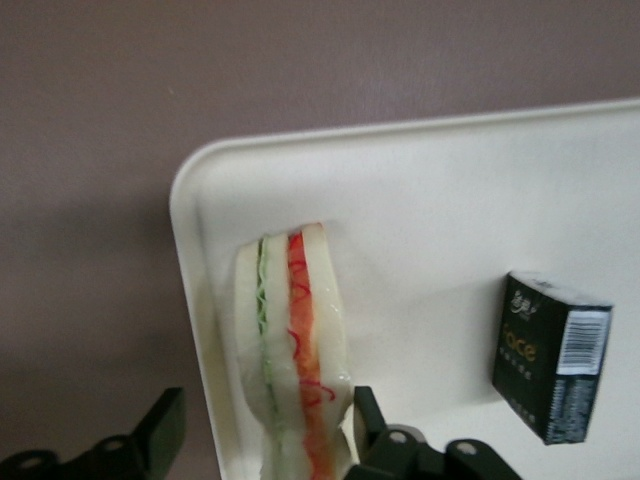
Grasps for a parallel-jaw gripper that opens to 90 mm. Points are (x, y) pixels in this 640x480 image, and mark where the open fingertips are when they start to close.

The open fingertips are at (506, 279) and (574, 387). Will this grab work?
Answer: No

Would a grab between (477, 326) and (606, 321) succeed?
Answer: Yes

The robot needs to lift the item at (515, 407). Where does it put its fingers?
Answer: [[514, 418], [539, 269]]

